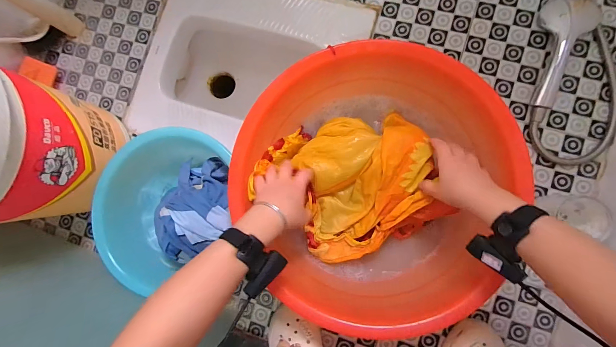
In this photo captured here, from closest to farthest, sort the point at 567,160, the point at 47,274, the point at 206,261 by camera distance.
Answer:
1. the point at 206,261
2. the point at 567,160
3. the point at 47,274

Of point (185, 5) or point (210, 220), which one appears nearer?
point (210, 220)

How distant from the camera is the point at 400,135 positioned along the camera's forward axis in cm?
50.6

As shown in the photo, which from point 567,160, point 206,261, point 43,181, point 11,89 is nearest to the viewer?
point 206,261

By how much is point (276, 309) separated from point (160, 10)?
73.2 centimetres

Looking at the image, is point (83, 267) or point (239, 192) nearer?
point (239, 192)

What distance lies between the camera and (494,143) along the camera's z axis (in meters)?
0.444

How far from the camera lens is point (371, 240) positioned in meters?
0.521

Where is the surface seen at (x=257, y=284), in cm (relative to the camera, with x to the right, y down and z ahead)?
(-6.8, 15.2, 38.5)

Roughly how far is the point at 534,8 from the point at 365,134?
0.410 metres

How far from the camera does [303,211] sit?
45.5cm

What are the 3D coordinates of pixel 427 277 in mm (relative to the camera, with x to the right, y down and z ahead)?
(220, 191, 520)

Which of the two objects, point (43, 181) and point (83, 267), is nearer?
point (43, 181)

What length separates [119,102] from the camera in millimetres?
673

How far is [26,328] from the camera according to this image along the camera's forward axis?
54.4cm

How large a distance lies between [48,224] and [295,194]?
0.689 metres

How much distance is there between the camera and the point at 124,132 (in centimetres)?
64.5

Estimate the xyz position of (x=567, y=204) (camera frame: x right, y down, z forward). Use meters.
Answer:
(0.468, 0.057, 0.511)

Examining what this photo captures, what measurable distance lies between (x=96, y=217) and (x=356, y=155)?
1.677ft

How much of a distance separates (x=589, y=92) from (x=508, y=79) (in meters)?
0.136

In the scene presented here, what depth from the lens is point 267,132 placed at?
19.86 inches

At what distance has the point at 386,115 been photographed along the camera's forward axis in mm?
569

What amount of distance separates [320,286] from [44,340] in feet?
1.843
